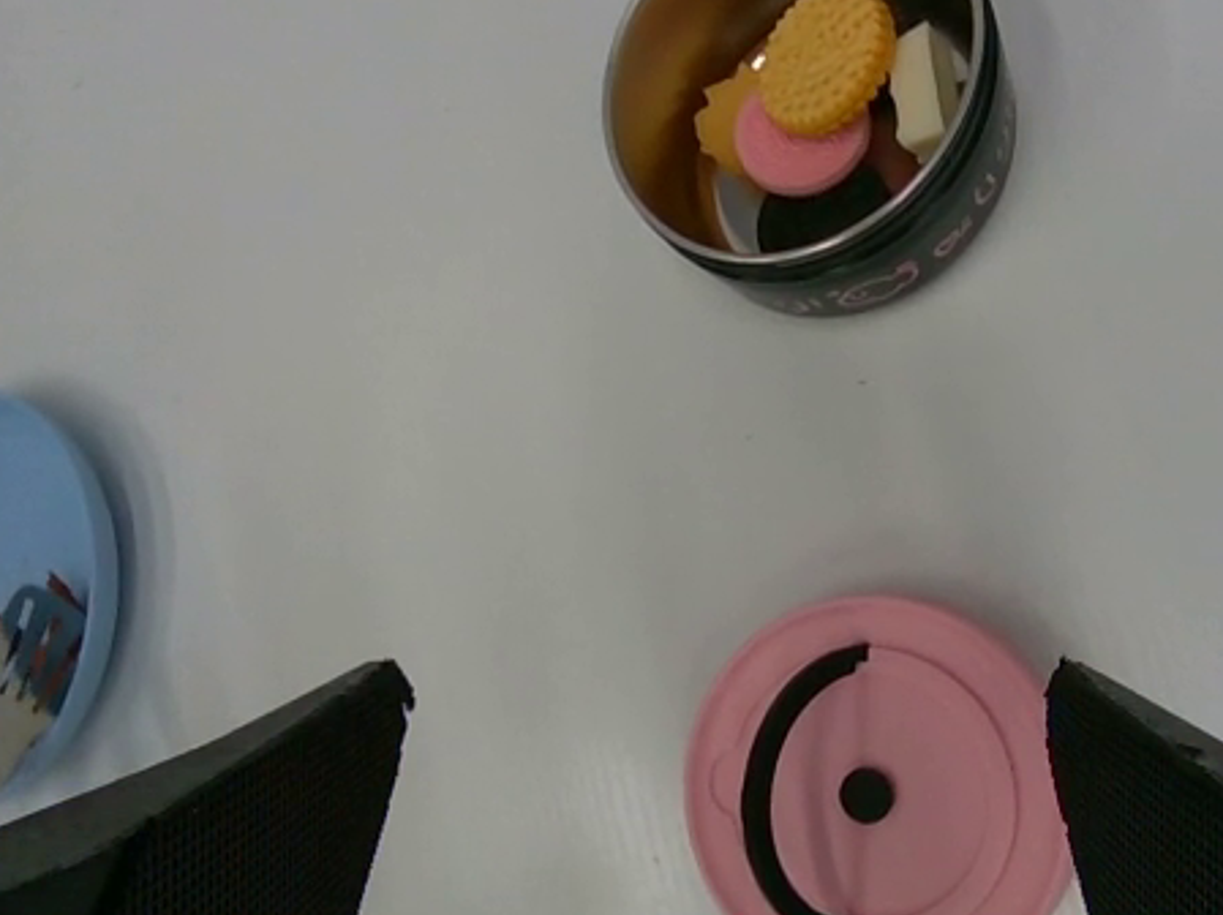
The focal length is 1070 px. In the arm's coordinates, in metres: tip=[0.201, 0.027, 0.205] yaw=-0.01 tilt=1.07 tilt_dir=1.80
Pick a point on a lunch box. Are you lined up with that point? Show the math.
Lunch box: at (922, 249)
Going straight down, the gripper lands at: (975, 683)
Error right in the image ~ -0.008 m
Error up in the image ~ 0.128 m
Image right, in the arm's axes = (cos(yaw), sin(yaw)) = (cos(-0.01), sin(-0.01)) = (1.000, -0.010)
Image up, in the arm's axes = (-sin(yaw), cos(yaw)) = (0.010, 1.000)
Move = error right * image right + error up * image up = -0.008 * (1.000, -0.010) + 0.128 * (0.010, 1.000) = (-0.007, 0.128) m
Goal = tip + move = (0.201, 0.027) + (-0.007, 0.128) = (0.194, 0.155) m
Distance to move = sqrt((-0.007)**2 + 0.128**2) = 0.128 m
Lined up (within 0.02 m)? 0.128 >= 0.02, so no
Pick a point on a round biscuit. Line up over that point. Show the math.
Round biscuit: at (826, 53)
Going straight down, the gripper lands at: (975, 683)
Error right in the image ~ -0.032 m
Error up in the image ~ 0.190 m
Image right, in the arm's axes = (cos(yaw), sin(yaw)) = (cos(-0.01), sin(-0.01)) = (1.000, -0.010)
Image up, in the arm's axes = (-sin(yaw), cos(yaw)) = (0.010, 1.000)
Move = error right * image right + error up * image up = -0.032 * (1.000, -0.010) + 0.190 * (0.010, 1.000) = (-0.030, 0.190) m
Goal = tip + move = (0.201, 0.027) + (-0.030, 0.190) = (0.171, 0.217) m
Distance to move = sqrt((-0.030)**2 + 0.190**2) = 0.192 m
Lined up before moving (within 0.02 m)? 0.192 >= 0.02, so no
